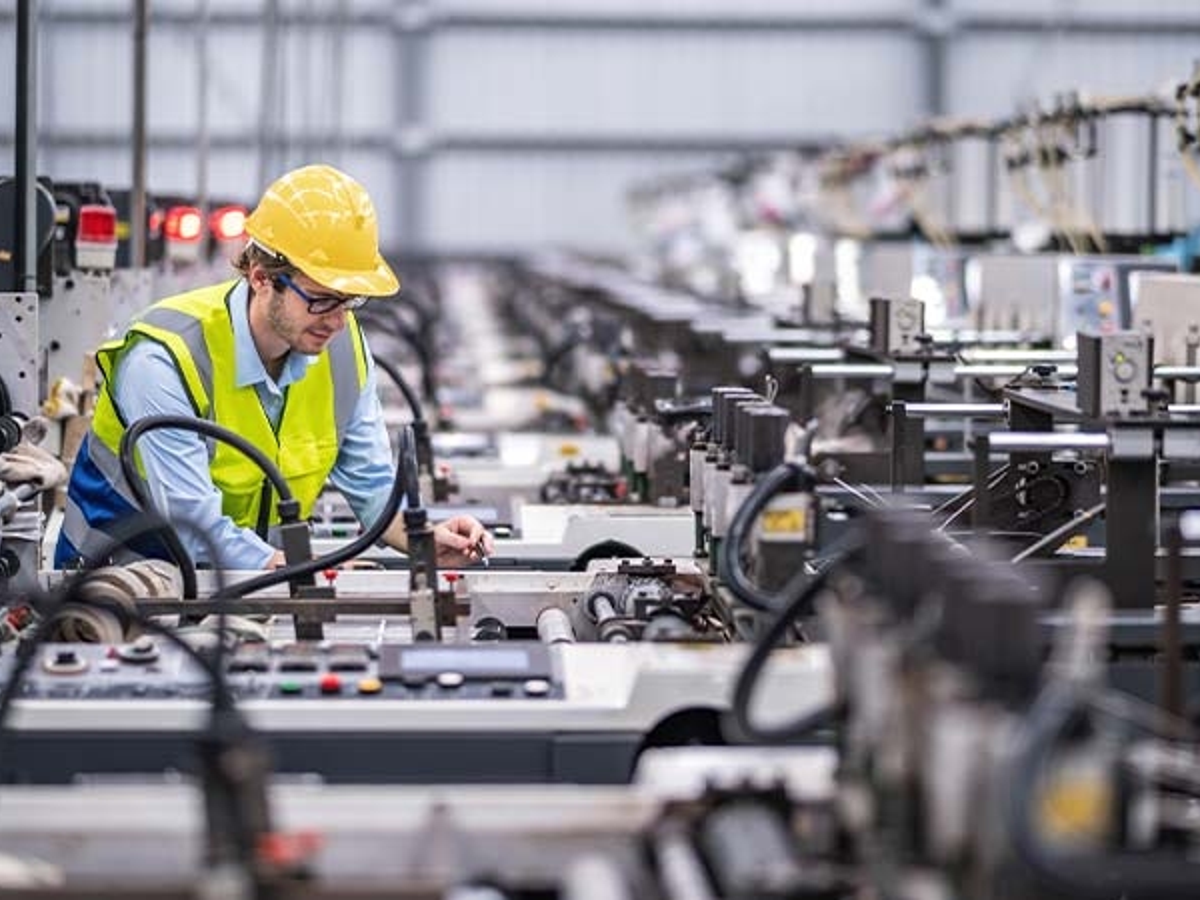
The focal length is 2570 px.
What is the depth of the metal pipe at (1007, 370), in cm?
623.8
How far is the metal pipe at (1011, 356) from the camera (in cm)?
678.5
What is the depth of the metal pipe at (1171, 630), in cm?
289.1
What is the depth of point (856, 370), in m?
6.242
